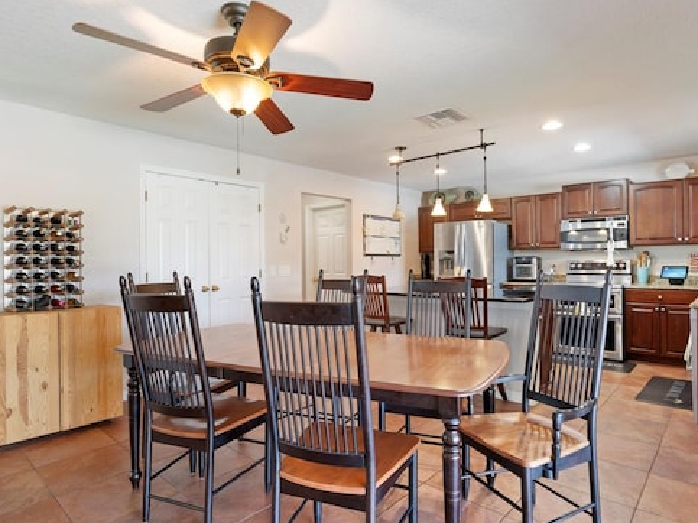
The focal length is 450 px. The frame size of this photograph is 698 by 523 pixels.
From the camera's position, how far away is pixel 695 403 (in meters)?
2.84

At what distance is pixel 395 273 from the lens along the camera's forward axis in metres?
6.81

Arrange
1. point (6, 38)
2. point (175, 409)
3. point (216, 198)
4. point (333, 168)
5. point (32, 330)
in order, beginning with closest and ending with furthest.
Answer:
1. point (175, 409)
2. point (6, 38)
3. point (32, 330)
4. point (216, 198)
5. point (333, 168)

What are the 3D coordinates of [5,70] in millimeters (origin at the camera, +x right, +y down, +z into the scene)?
(-2041, -1136, 2744)

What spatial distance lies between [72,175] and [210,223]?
4.03 ft

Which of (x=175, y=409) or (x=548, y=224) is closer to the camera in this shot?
(x=175, y=409)

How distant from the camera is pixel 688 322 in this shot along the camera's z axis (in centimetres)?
457

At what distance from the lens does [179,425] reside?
204cm

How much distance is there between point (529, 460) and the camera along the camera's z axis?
62.2 inches

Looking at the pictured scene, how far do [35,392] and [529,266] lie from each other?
5.47m

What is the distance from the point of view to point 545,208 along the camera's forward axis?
589 centimetres

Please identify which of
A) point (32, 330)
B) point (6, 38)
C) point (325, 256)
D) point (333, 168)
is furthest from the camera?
point (325, 256)

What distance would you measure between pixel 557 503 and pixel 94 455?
8.74ft

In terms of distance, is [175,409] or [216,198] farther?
[216,198]

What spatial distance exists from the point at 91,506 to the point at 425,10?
2.84 metres

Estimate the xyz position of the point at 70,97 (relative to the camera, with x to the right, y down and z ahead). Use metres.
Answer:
(-1.93, -1.14, 3.19)

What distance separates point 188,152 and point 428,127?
226 centimetres

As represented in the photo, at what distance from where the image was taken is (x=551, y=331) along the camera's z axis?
2135 millimetres

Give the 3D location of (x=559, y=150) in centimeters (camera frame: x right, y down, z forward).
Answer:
(222, -116, 469)

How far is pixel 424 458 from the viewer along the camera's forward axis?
262 centimetres

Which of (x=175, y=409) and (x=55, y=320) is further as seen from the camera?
(x=55, y=320)

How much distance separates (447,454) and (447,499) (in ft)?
0.52

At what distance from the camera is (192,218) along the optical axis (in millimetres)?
4350
